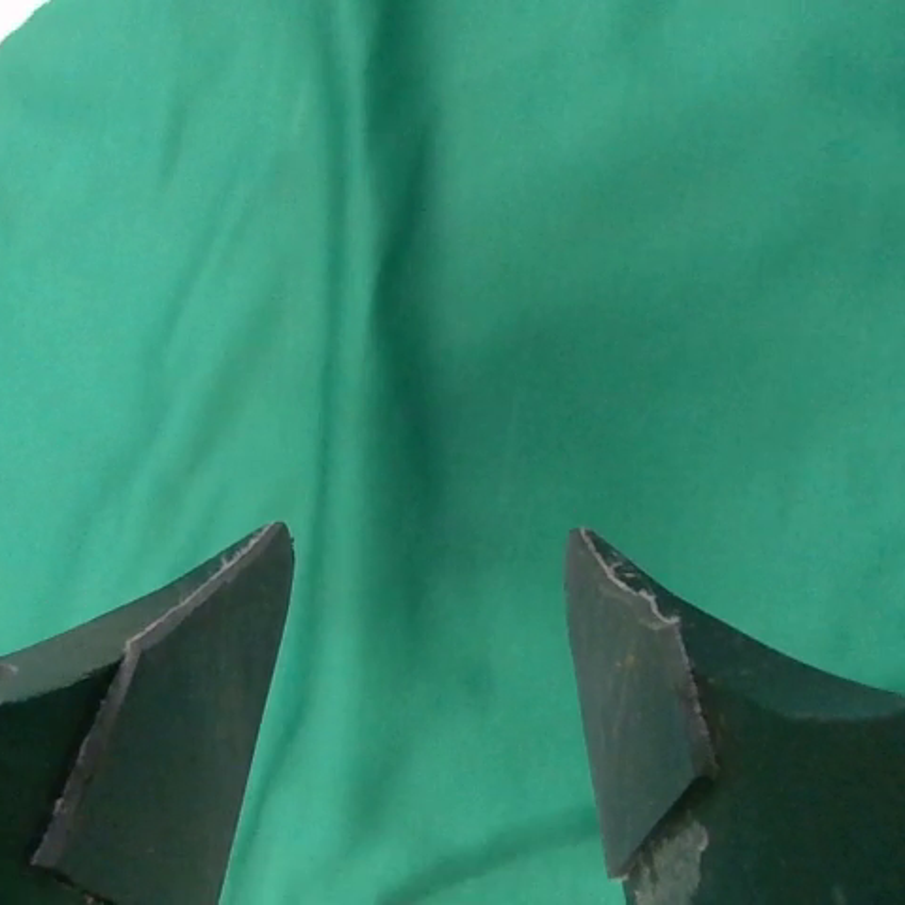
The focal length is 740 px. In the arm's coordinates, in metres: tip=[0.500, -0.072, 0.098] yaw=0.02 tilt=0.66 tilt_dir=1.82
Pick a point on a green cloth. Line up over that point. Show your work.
Green cloth: pixel (442, 283)
Going straight down, the gripper lands at: (482, 455)
Error right in the image ≈ -0.012 m
Error up in the image ≈ 0.050 m
Image right, in the arm's axes = (cos(yaw), sin(yaw)) = (cos(0.02), sin(0.02)) = (1.000, 0.020)
Image up, in the arm's axes = (-sin(yaw), cos(yaw)) = (-0.020, 1.000)
Move = error right × image right + error up × image up = -0.012 × (1.000, 0.020) + 0.050 × (-0.020, 1.000) = (-0.013, 0.050) m
Target = tip + move = (0.500, -0.072) + (-0.013, 0.050) = (0.487, -0.022) m
Distance to move = √((-0.013)² + 0.050²) = 0.052 m
Already lined up (within 0.02 m)? 0.052 ≥ 0.02, so no
